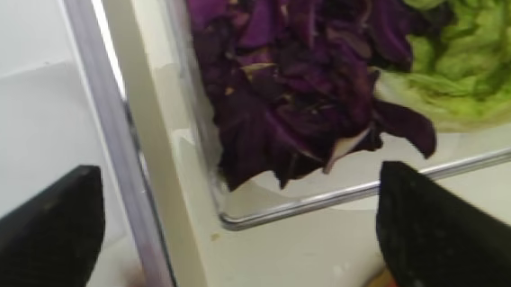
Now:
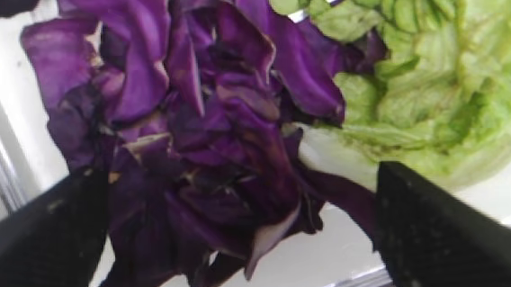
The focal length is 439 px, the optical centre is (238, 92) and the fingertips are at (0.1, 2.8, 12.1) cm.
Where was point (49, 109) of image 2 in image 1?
[195, 31]
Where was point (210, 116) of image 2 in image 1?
[315, 51]
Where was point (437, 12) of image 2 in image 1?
out of view
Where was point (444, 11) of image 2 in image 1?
out of view
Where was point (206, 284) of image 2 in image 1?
[294, 175]
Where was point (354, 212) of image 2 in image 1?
[412, 134]
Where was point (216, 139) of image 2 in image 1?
[311, 72]
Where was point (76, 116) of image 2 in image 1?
[216, 38]
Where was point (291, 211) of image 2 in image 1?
[363, 130]
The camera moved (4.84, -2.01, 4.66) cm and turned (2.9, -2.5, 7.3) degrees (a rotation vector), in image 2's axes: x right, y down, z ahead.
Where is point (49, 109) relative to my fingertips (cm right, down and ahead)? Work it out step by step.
In image 1: (195, 31)
Lens distortion: small
With the camera's turn undone = (195, 31) rotated by (-2.9, 2.5, -7.3) degrees = (208, 58)
Disparity in x = 208 - 49 = 159 px
Pixels from centre = 208 - 238 = -30 px
Depth = (focal length * move right - pixels from centre * move ahead) / disparity = (439 * 4.84 - (-30) * 4.66) / 159 = (2124.76 - (-139.8)) / 159 = 2264.56 / 159 = 14.2 cm
Right of the camera = (x - centre x) * depth / focal length = (49 - 238) * 14.2 / 439 = -6.1 cm
Down from the camera = (y - centre y) * depth / focal length = (109 - 92) * 14.2 / 439 = 0.5 cm
Offset = (right, down, depth) - fingertips = (-6.1, 0.5, 14.2) - (0.1, 2.8, 12.1) = (-6.2, -2.3, 2.1) cm
Between the fingers? no
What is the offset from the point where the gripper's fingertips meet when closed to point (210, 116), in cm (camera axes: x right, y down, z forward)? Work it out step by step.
In image 1: (315, 51)
Lens distortion: small
With the camera's turn undone = (315, 51) rotated by (-2.9, 2.5, -7.3) degrees = (330, 62)
Disparity in x = 330 - 210 = 120 px
Pixels from centre = 330 - 238 = 92 px
Depth = (focal length * move right - pixels from centre * move ahead) / disparity = (439 * 4.84 - 92 * 4.66) / 120 = (2124.76 - 428.72) / 120 = 1696.04 / 120 = 14.1 cm
Right of the camera = (x - centre x) * depth / focal length = (210 - 238) * 14.1 / 439 = -0.9 cm
Down from the camera = (y - centre y) * depth / focal length = (116 - 92) * 14.1 / 439 = 0.8 cm
Offset = (right, down, depth) - fingertips = (-0.9, 0.8, 14.1) - (0.1, 2.8, 12.1) = (-1.0, -2.0, 2.0) cm
Between the fingers? no
